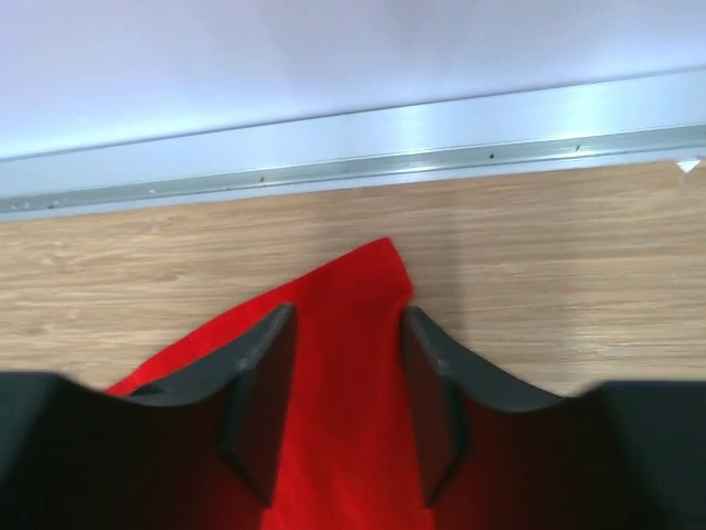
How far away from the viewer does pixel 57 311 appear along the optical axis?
188 mm

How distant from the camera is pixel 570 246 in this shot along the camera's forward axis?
0.469 feet

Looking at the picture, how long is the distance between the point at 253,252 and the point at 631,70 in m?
0.152

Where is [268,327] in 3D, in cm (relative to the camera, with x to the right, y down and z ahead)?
(-2.3, 1.7, 11.8)

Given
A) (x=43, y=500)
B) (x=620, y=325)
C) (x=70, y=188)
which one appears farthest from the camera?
(x=70, y=188)

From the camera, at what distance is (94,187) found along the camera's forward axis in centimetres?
19.3

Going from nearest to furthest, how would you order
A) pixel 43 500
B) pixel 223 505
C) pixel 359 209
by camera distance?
pixel 43 500 < pixel 223 505 < pixel 359 209

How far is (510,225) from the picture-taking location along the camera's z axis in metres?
0.149

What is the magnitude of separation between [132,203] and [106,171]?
0.020 meters

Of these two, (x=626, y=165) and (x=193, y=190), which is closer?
(x=626, y=165)

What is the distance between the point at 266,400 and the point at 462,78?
132 millimetres

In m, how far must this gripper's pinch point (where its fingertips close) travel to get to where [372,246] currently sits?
0.027

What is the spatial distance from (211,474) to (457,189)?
121 mm

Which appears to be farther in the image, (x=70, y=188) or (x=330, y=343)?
(x=70, y=188)

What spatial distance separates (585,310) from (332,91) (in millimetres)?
122

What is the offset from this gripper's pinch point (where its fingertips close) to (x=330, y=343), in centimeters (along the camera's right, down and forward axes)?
(-0.6, 1.0, 0.2)

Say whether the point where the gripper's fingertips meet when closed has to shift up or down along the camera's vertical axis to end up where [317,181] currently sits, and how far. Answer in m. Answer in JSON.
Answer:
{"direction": "up", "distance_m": 0.051}

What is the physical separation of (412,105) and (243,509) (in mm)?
144

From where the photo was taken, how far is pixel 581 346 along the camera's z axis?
13.8cm

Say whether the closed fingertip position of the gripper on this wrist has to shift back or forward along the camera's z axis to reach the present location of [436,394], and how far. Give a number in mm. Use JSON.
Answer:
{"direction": "back", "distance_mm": 55}

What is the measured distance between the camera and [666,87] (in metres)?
0.142

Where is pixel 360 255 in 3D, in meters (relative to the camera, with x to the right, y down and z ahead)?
(0.002, -0.003, 0.154)

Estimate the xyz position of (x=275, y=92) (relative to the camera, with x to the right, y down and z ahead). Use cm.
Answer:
(-3.2, -6.9, 17.3)

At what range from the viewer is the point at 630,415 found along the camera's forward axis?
0.034m

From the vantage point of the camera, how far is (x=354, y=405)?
14.8 cm

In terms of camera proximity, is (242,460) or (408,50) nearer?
(242,460)

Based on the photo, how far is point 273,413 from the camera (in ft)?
0.371
